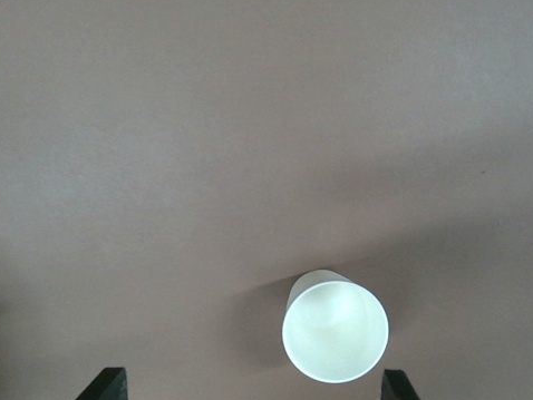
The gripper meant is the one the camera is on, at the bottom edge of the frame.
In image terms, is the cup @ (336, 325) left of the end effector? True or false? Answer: false
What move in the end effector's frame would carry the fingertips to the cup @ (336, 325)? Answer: 5.9 centimetres right / 4.4 centimetres down / 22.2 centimetres forward
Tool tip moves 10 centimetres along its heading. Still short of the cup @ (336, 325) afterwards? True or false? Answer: true
